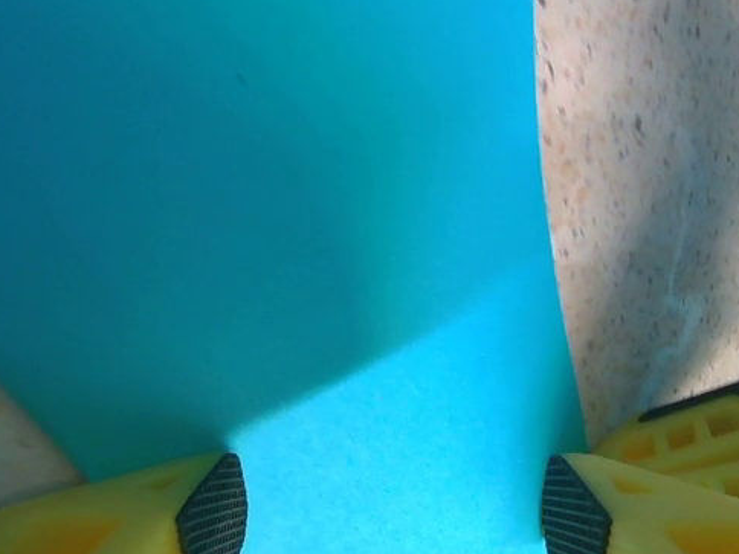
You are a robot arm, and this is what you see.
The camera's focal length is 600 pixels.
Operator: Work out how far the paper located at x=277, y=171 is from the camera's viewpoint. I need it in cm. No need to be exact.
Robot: Estimated at 9 cm.
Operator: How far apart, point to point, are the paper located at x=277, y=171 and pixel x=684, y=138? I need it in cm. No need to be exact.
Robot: Around 13 cm.
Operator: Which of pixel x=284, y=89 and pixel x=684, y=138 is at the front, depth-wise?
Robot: The nearer one is pixel x=284, y=89.
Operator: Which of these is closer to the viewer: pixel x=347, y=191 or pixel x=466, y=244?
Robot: The nearer one is pixel x=347, y=191.
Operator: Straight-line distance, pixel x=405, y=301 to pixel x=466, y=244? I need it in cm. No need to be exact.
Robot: Around 2 cm.
